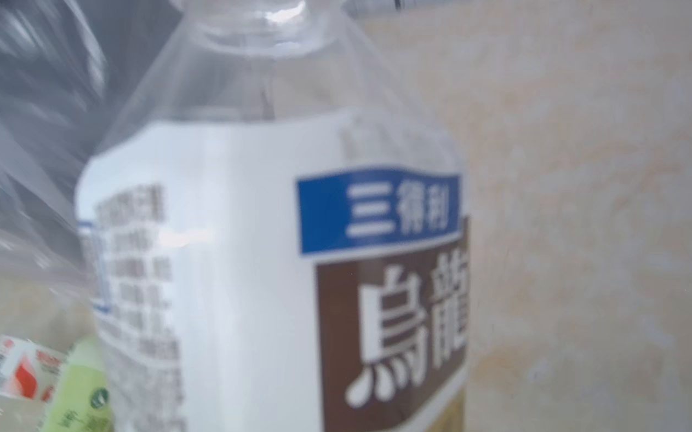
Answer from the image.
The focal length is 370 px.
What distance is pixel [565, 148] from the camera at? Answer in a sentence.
The range from the camera to pixel [565, 148] is 0.398 metres.
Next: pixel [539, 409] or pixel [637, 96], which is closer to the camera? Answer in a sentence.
Looking at pixel [539, 409] and pixel [637, 96], the camera sits closer to pixel [539, 409].
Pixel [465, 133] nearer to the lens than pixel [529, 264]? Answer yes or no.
no
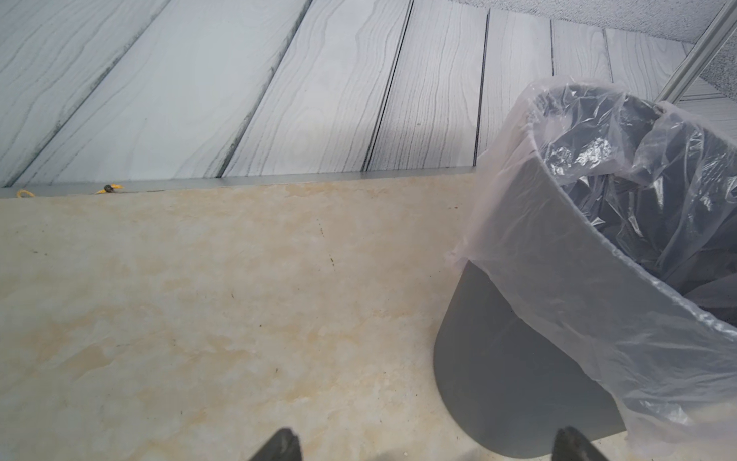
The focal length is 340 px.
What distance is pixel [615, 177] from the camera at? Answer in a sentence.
The range from the camera to pixel [615, 177] is 0.285 metres.
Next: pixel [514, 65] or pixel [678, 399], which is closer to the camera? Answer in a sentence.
Looking at pixel [514, 65] and pixel [678, 399], the camera sits closer to pixel [678, 399].
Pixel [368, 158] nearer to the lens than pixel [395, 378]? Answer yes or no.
no
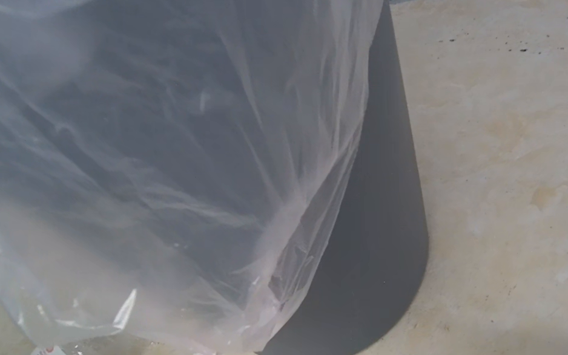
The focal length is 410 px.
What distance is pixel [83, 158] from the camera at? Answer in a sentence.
The range from the camera to pixel [83, 158] is 0.103 metres.
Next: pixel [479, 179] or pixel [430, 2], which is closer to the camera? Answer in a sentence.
Looking at pixel [479, 179] and pixel [430, 2], the camera sits closer to pixel [479, 179].
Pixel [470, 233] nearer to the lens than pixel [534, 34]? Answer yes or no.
yes
